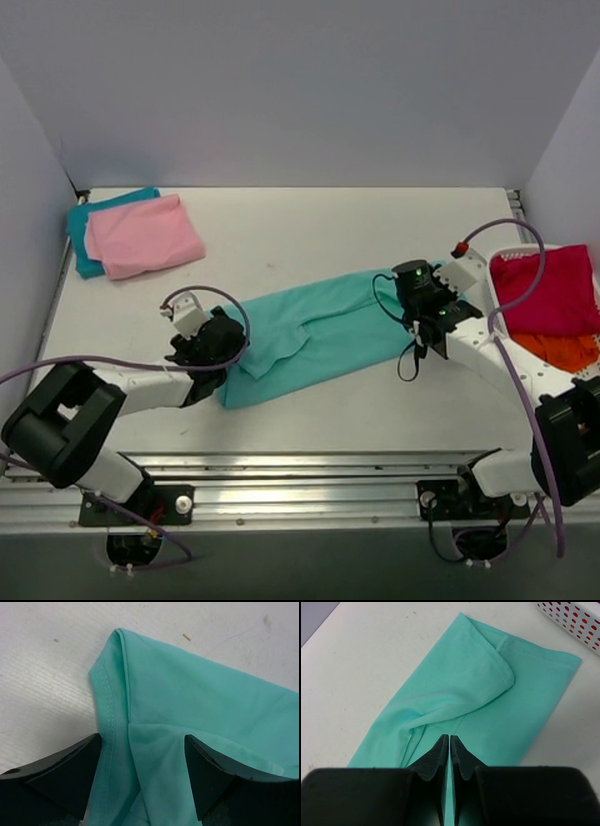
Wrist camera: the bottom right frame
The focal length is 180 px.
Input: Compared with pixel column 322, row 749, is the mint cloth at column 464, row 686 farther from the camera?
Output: nope
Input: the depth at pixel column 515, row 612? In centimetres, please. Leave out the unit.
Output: 26.8
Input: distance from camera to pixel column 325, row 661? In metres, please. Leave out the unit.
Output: 0.397
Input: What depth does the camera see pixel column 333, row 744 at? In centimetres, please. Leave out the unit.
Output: 35.7
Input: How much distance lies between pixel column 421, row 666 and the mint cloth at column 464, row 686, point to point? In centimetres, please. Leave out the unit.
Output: 8.6
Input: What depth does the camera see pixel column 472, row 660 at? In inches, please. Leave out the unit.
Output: 10.9
